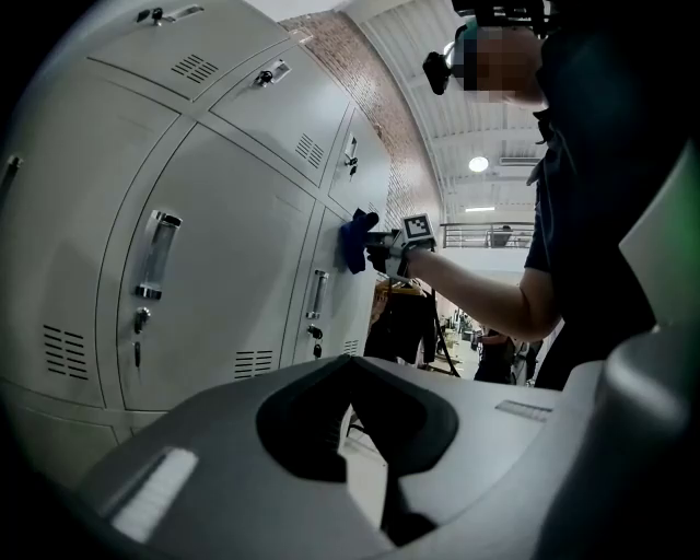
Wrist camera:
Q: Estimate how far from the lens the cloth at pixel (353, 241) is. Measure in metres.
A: 0.4 m
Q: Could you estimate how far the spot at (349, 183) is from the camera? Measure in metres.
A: 0.4 m
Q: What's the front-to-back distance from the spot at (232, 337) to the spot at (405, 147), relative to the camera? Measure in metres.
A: 2.0 m
